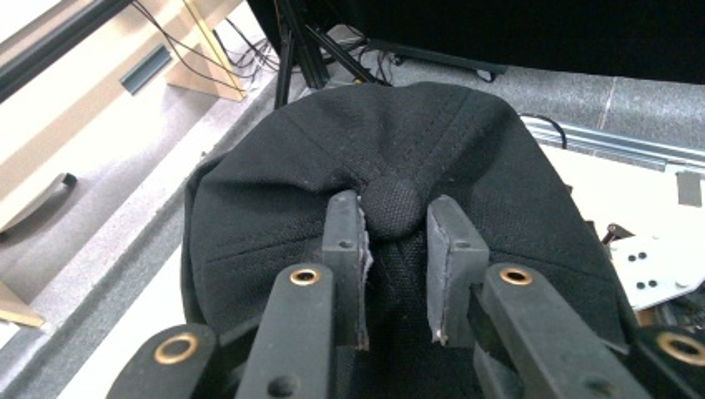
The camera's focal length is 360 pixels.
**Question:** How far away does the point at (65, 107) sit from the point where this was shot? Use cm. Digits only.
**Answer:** 111.5

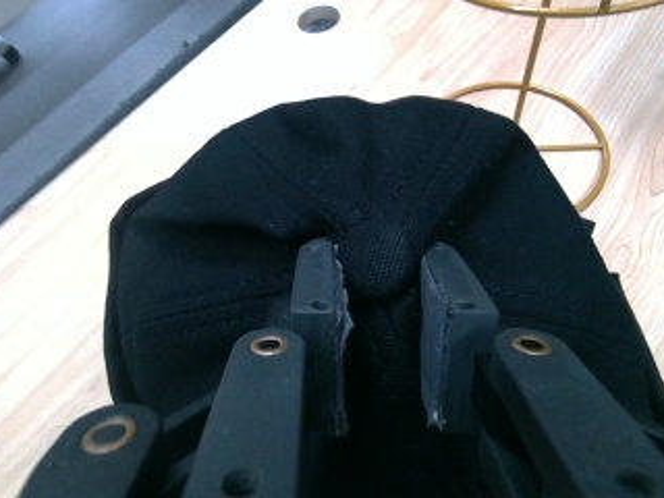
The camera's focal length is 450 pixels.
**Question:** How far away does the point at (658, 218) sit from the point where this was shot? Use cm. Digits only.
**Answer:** 33.6

